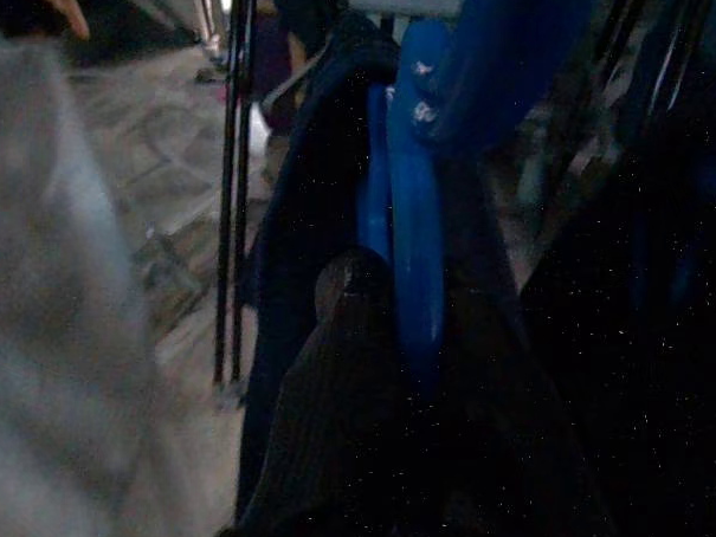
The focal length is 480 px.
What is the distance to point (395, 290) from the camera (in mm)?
73

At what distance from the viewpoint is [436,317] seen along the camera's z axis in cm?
6.9

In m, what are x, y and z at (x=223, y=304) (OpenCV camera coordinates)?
(-0.231, 0.061, 0.818)

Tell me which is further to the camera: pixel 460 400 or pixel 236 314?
pixel 236 314

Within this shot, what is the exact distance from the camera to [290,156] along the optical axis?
125 mm

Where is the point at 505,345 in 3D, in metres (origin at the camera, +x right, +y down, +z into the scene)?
(0.020, 0.011, 0.065)

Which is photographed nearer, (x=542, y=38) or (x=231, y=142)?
(x=542, y=38)

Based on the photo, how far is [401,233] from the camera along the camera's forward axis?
0.075m

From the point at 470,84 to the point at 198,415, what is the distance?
3.107 ft

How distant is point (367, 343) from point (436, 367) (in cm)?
1.1

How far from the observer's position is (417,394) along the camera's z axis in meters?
0.067

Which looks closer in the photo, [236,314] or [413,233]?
[413,233]

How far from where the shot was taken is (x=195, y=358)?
1.014 meters

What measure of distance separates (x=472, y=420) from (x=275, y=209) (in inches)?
3.42

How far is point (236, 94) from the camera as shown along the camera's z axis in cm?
71.5

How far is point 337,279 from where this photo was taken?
0.080 meters

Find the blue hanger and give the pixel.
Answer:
[415,222]
